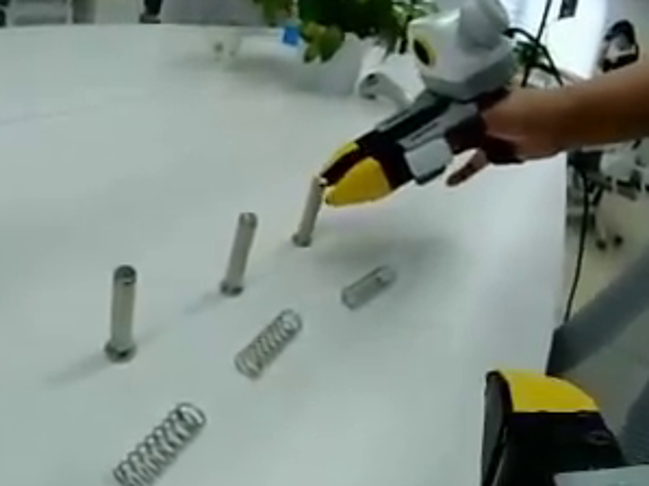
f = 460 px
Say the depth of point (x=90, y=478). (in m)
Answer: 0.164 m
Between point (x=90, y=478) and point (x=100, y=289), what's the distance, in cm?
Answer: 13.3 cm
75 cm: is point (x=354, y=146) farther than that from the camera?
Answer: no
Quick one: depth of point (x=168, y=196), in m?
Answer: 0.385 m
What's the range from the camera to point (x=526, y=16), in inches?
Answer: 165.3 in
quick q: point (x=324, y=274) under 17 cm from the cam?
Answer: no
